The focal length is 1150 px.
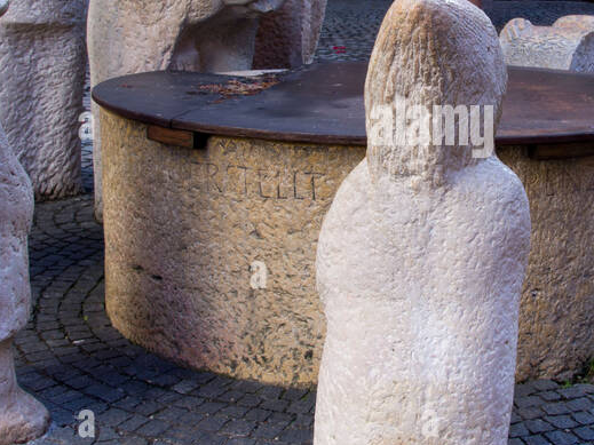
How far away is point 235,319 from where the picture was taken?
3891 mm

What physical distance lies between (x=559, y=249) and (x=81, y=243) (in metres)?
2.46

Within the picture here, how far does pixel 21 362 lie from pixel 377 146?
2.00 m

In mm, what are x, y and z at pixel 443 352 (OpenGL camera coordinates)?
(331, -295, -2583)

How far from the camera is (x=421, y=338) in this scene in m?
2.59

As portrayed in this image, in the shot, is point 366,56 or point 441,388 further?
point 366,56

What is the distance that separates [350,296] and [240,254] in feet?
4.00

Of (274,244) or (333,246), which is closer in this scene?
(333,246)

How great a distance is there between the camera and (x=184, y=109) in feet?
13.1

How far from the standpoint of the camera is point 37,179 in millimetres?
5950

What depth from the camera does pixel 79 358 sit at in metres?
4.10

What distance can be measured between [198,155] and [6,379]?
92 cm

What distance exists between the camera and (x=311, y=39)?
5.84m

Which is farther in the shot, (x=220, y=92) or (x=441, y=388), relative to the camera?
(x=220, y=92)

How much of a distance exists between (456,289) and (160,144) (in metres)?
1.64

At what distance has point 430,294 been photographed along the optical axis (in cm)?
257

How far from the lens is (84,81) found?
608cm

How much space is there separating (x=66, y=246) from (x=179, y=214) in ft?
4.92

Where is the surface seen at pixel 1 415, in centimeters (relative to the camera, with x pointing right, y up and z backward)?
(-83, -55, -340)

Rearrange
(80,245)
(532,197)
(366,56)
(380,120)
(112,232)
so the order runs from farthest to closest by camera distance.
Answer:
(366,56)
(80,245)
(112,232)
(532,197)
(380,120)

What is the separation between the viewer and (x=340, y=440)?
8.89 ft

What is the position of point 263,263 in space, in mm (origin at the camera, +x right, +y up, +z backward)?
(-104, -133, -3786)

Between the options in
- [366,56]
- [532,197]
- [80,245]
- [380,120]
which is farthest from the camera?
[366,56]
